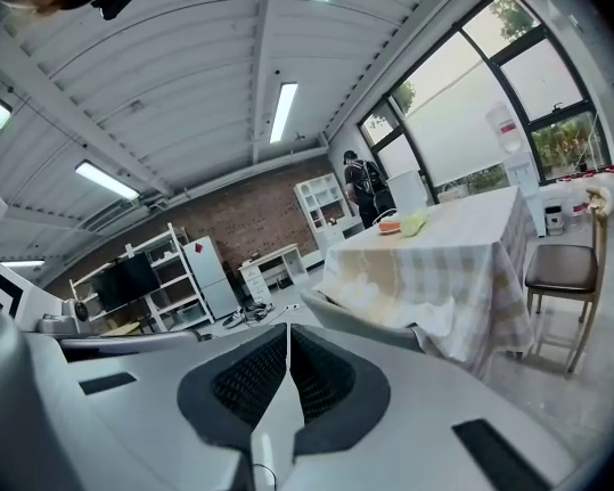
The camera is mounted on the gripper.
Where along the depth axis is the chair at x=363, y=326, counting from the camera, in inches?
About 14.2 in
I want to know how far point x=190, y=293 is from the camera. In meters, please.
About 2.942 m
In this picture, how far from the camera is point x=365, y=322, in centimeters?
About 35.5 cm
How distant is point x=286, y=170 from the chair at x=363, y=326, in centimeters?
About 409.1 cm
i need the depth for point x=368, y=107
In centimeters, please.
About 273.3 cm
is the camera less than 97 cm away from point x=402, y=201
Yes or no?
Yes
